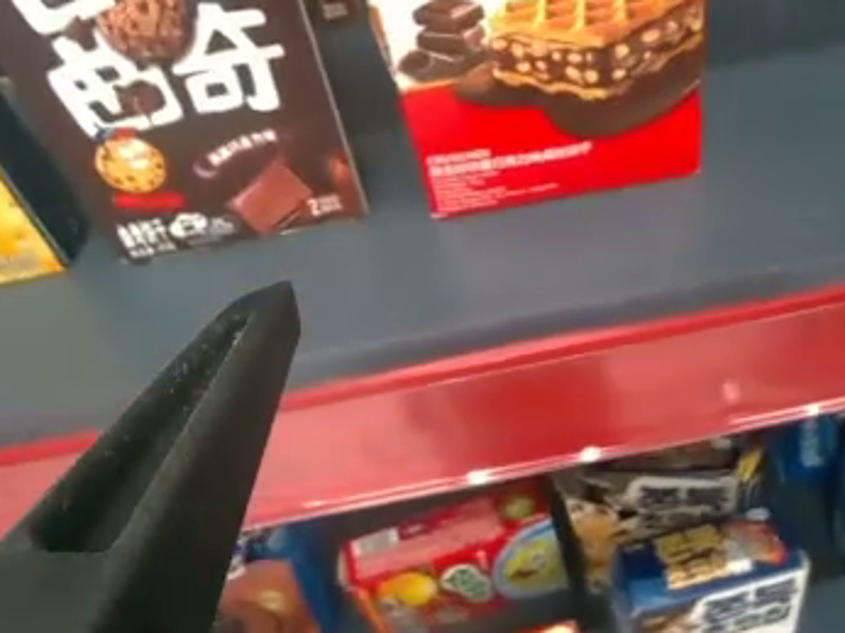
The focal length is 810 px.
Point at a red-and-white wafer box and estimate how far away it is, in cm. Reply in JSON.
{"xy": [555, 37], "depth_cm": 24.4}
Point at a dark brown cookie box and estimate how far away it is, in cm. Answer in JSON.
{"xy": [155, 62], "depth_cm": 23.9}
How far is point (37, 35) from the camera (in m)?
0.23
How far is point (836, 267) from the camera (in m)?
0.25
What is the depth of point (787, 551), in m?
0.47
